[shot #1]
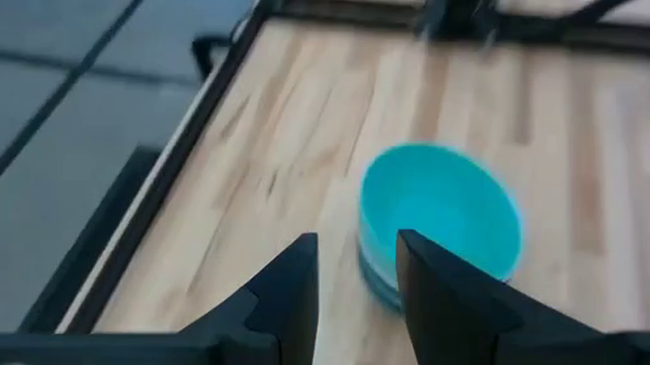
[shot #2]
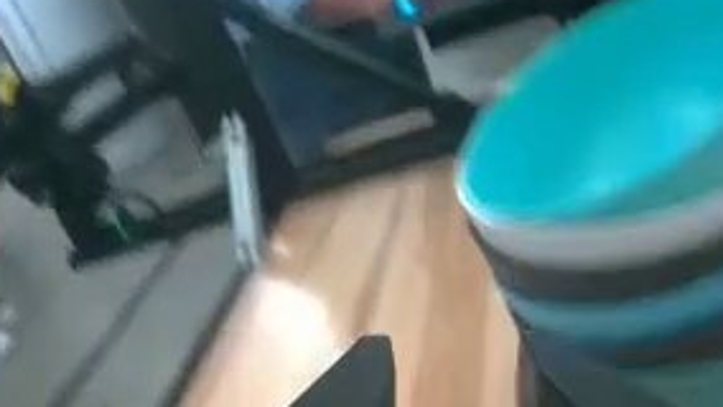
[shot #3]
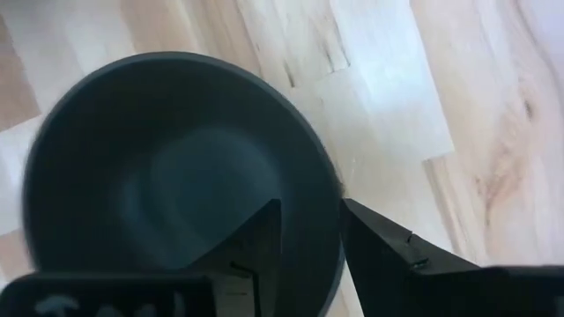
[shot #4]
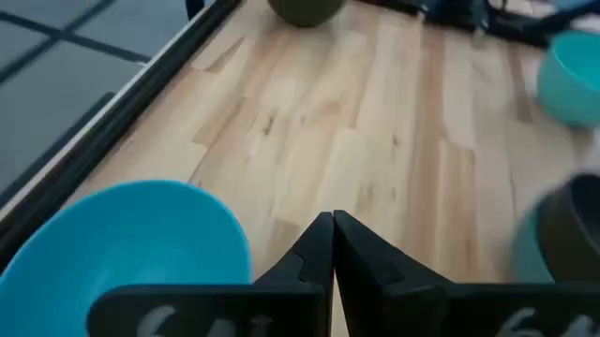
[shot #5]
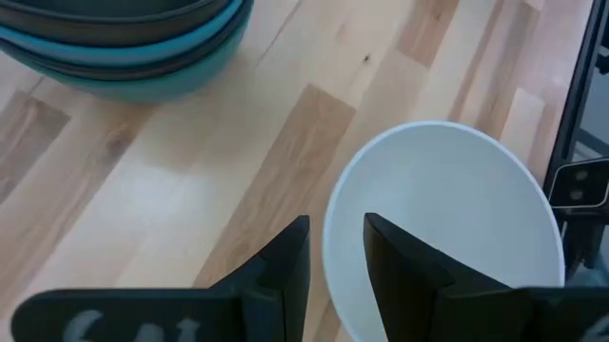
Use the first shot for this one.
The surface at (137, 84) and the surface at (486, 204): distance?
Just about 199.3 centimeters.

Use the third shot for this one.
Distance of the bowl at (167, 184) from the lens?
It's 19.3 centimeters away.

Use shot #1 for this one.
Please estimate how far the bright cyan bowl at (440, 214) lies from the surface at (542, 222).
It comes to 18.8 centimeters.

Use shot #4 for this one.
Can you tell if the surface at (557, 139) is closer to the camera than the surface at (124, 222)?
no

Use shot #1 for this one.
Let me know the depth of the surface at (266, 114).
68.3 centimeters from the camera.

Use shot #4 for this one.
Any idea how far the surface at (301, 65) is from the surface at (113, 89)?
They're about 146.0 centimeters apart.

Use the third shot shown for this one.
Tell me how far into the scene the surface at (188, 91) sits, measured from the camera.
It's 16.6 centimeters away.

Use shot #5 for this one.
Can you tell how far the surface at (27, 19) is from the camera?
10.4 centimeters, roughly.

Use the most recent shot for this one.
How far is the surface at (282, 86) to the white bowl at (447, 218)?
Approximately 16.4 centimeters.

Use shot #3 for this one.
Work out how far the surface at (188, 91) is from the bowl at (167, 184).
My estimate is 6.7 centimeters.

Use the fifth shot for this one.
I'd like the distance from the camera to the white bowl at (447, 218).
Close to 23.2 centimeters.

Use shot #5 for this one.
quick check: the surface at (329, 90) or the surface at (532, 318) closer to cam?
The surface at (532, 318), I think.

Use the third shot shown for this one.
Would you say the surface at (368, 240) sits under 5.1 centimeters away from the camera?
no

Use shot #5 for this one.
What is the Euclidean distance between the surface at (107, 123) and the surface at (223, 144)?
Somewhere around 8.1 centimeters.

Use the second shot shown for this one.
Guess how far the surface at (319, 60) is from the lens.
80.6 centimeters, roughly.

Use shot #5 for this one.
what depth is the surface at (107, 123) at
Looks like 21.5 centimeters.

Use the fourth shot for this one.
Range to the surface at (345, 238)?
Roughly 8.3 centimeters.

